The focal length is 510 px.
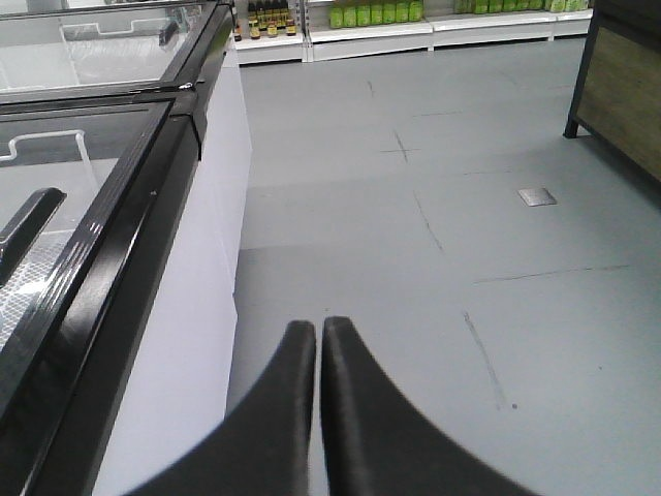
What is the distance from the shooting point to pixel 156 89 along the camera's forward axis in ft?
2.948

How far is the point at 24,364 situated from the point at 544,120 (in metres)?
2.726

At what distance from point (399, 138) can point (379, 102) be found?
1.678 feet

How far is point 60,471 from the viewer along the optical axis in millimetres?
333

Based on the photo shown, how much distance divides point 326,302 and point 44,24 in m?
1.154

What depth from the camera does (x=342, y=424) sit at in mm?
77

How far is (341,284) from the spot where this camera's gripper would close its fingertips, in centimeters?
158.0

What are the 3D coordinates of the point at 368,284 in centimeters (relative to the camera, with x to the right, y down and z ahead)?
(16.6, 19.5, 168.0)

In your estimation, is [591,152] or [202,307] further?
[591,152]

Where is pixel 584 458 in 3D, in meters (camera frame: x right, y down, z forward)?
(0.597, 0.522, 1.153)

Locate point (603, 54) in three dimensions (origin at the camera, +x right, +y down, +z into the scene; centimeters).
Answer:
(117.5, -70.6, 211.3)

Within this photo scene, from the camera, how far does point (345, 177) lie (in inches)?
90.15

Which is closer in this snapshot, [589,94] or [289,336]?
[289,336]

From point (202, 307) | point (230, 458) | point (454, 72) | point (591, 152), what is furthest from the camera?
point (454, 72)

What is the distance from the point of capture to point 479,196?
2.074 meters

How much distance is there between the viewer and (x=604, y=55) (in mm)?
2106

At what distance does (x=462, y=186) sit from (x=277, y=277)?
919 millimetres

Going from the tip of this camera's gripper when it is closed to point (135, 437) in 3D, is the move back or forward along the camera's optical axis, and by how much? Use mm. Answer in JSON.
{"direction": "forward", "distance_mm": 389}

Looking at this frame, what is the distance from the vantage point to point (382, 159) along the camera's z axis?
2.401 metres

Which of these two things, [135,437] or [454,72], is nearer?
[135,437]

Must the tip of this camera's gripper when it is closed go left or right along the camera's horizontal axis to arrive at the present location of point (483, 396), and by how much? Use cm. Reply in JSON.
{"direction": "right", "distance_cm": 40.5}

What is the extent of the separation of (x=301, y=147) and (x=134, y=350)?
2155 millimetres

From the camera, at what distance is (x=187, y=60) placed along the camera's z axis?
41.09 inches

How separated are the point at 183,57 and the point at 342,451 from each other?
1098 millimetres

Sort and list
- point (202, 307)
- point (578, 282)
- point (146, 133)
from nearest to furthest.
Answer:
1. point (146, 133)
2. point (202, 307)
3. point (578, 282)

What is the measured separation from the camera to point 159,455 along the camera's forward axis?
57.6 centimetres

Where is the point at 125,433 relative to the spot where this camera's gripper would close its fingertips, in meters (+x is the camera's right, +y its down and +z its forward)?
(-0.180, 0.165, 0.361)
